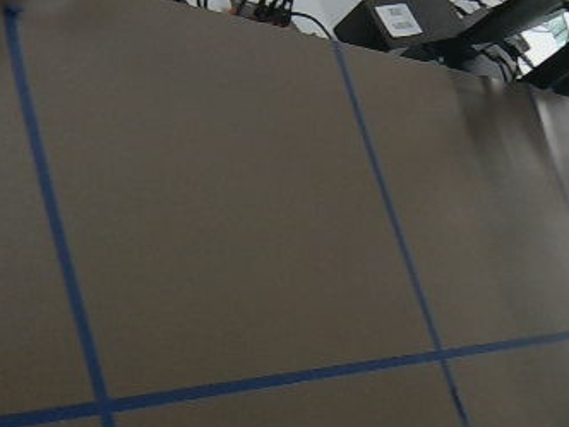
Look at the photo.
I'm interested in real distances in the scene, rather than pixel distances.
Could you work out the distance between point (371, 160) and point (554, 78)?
54.0 centimetres
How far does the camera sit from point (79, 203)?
66.3 centimetres
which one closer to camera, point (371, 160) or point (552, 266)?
point (371, 160)
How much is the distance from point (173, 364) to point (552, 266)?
61.7 centimetres
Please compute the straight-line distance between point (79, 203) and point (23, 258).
7.3 centimetres
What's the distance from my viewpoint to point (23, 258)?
61.2 centimetres
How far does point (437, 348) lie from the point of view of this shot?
84.6 centimetres
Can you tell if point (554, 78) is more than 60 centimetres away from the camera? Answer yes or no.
yes
